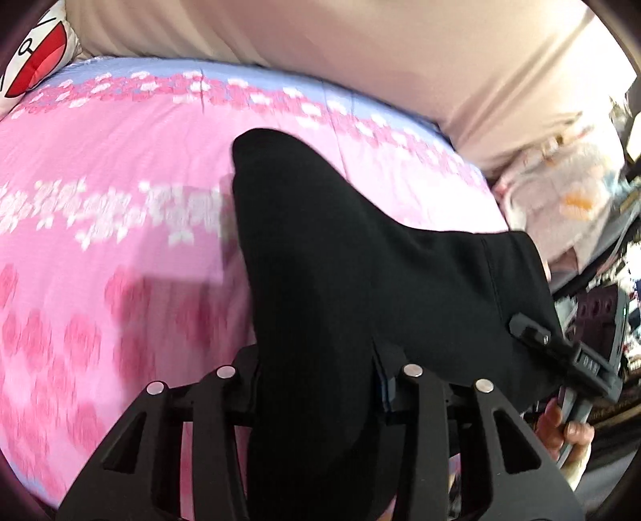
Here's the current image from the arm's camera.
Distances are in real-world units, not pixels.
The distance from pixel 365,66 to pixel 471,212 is 373 millimeters.
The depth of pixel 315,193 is 136 millimeters.
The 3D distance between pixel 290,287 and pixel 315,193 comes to 60 millimeters.
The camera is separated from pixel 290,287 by 101 millimeters.
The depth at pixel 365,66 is 371 millimeters.
